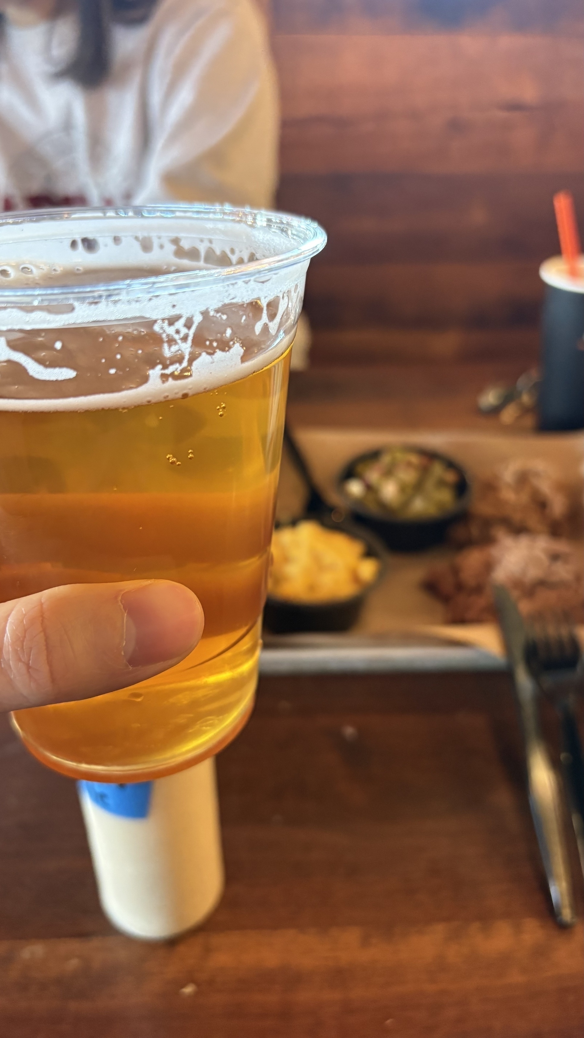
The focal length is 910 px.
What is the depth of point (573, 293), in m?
0.683
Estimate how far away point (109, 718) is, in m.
0.291
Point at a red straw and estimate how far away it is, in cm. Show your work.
Position in the image: (567, 231)
Edge pixels: (561, 191), (575, 276)
Apparent span = sqrt((575 - 561)^2 + (276 - 191)^2) = 86 px
Real span: about 6.7 cm
Distance = focal length * real span / apparent span = 910 * 6.7 / 86 = 70.9 cm
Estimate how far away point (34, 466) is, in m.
0.258
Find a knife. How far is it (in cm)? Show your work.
Position in the image: (536, 765)
Edge pixels: (499, 585), (567, 924)
Apparent span = sqrt((567 - 499)^2 + (924 - 585)^2) = 346 px
Real span: about 15.3 cm
Distance = focal length * real span / apparent span = 910 * 15.3 / 346 = 40.2 cm
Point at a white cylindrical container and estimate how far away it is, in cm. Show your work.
Position in the image: (156, 850)
Edge pixels: (156, 779), (158, 939)
Apparent span = sqrt((158 - 156)^2 + (939 - 779)^2) = 160 px
Real span: about 6.1 cm
Distance = focal length * real span / apparent span = 910 * 6.1 / 160 = 34.7 cm
